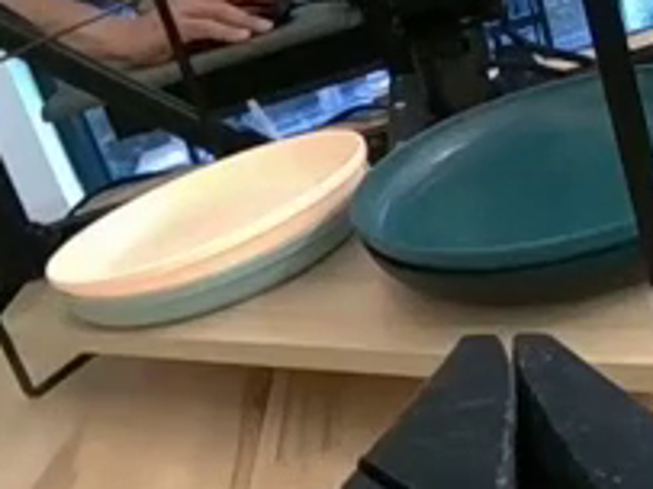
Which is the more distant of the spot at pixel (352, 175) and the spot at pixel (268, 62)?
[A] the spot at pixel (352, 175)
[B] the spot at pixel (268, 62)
B
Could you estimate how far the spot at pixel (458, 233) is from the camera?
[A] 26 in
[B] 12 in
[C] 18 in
C
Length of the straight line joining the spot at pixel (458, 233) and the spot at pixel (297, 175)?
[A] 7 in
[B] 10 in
A
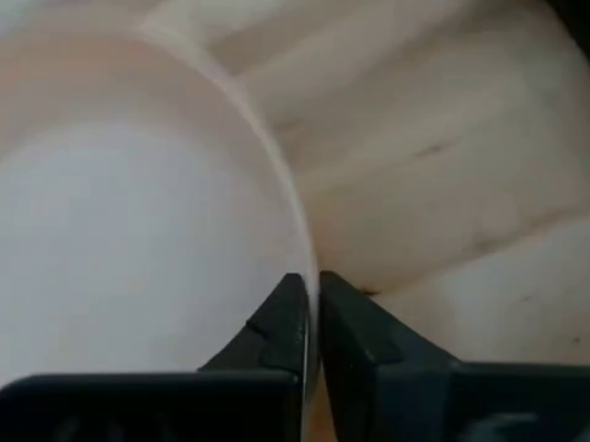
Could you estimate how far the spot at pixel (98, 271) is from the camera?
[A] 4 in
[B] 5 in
B
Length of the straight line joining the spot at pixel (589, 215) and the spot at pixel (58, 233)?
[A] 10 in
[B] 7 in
B
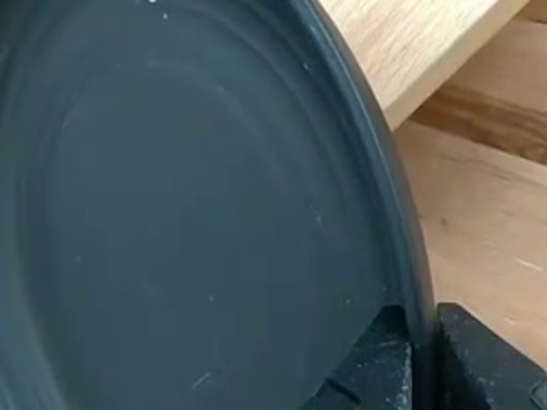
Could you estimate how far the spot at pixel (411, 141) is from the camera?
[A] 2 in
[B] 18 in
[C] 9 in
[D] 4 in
C
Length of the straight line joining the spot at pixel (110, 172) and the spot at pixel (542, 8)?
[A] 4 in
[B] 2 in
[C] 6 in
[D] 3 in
C
